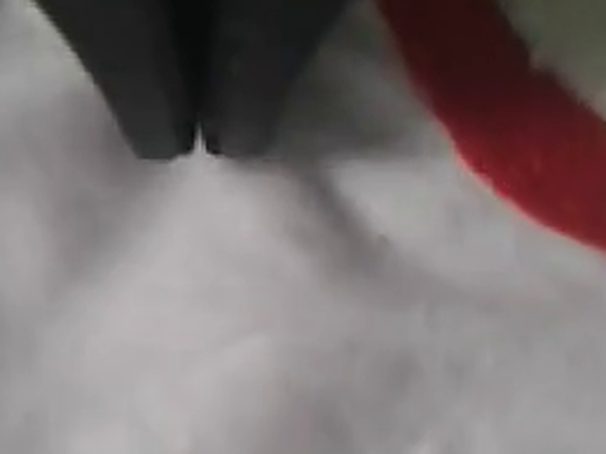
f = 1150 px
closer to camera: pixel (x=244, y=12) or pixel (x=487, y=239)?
pixel (x=244, y=12)
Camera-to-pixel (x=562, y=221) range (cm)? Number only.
12
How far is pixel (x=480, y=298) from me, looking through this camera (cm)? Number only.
12
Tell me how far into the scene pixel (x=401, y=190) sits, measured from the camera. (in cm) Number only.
13
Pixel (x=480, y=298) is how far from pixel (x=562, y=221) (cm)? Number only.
1
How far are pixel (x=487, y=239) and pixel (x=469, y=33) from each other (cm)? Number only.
2
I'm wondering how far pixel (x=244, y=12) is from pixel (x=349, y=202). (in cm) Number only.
4
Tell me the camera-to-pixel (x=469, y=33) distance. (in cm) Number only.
13
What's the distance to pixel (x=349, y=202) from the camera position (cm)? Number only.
12
